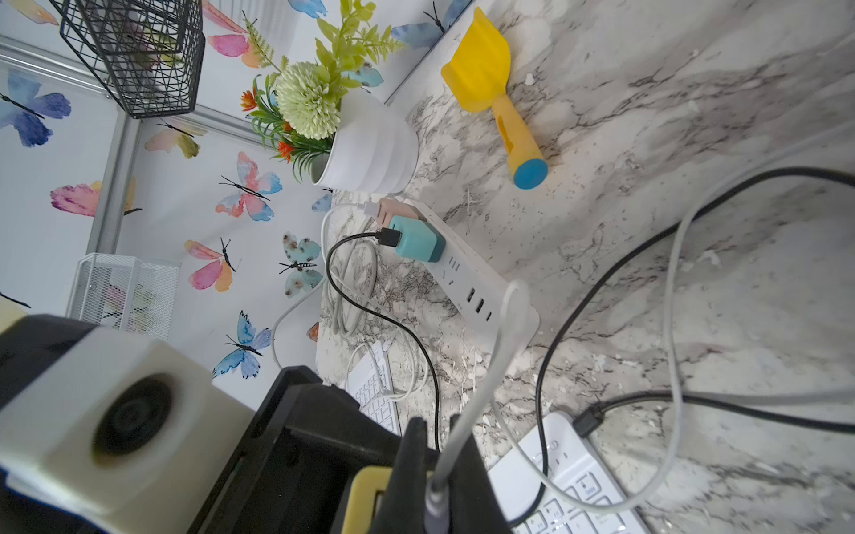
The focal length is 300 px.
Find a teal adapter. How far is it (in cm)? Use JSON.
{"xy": [423, 241], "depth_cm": 28.0}
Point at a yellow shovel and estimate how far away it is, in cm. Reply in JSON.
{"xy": [476, 73], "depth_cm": 31.6}
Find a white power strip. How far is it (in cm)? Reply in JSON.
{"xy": [470, 281], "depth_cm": 25.7}
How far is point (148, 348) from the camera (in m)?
0.071
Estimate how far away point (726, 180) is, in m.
0.144
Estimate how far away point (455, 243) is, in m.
0.291
